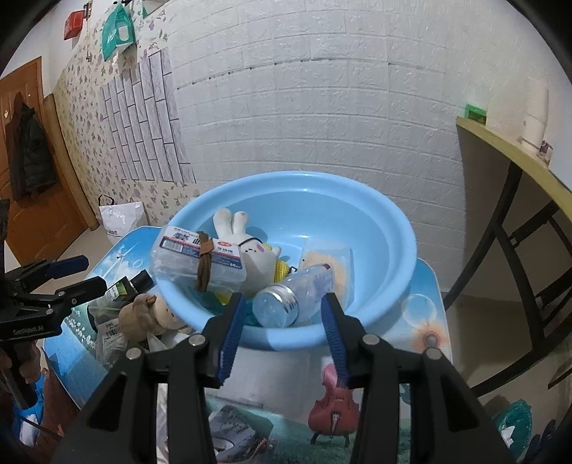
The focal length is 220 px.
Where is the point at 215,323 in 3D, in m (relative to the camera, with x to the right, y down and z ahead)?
(-0.030, 0.036, 0.089)

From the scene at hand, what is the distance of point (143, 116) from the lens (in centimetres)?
68.8

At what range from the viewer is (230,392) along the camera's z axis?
0.460 ft

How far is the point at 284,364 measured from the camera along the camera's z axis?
160mm

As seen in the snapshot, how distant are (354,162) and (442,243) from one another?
1.351 feet

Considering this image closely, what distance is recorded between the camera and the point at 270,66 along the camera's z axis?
0.458 m

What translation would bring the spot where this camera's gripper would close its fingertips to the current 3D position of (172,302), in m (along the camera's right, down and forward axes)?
(-0.080, 0.007, 0.009)

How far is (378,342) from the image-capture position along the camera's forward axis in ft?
0.236

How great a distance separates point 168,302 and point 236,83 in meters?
0.642

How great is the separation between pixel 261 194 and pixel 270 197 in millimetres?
14

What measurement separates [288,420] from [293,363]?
57 mm

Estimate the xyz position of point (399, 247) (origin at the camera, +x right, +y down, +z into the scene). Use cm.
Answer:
(10.4, 0.6, 17.8)

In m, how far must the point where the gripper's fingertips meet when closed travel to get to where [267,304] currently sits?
0.018

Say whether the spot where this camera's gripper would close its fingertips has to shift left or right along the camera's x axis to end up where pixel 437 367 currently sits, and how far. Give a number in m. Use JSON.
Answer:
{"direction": "right", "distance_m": 0.053}

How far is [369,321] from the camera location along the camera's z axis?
11.9cm

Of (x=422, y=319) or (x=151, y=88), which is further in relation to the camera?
(x=151, y=88)

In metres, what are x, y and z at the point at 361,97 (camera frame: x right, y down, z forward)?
(0.198, -0.365, 0.444)

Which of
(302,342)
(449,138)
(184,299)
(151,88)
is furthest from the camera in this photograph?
(151,88)

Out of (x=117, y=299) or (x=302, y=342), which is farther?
(x=117, y=299)

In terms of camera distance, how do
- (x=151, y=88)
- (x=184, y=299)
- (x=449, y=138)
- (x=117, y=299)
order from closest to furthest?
1. (x=184, y=299)
2. (x=117, y=299)
3. (x=449, y=138)
4. (x=151, y=88)

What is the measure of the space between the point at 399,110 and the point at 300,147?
30.7cm

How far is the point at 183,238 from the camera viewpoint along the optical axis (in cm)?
16.7

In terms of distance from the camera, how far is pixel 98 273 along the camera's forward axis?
1.003 feet

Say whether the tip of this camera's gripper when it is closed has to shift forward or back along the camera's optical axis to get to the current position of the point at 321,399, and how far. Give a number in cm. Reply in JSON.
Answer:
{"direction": "forward", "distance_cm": 2.7}

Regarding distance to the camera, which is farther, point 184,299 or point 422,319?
point 422,319

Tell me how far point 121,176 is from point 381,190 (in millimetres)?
1347

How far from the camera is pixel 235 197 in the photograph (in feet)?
0.977
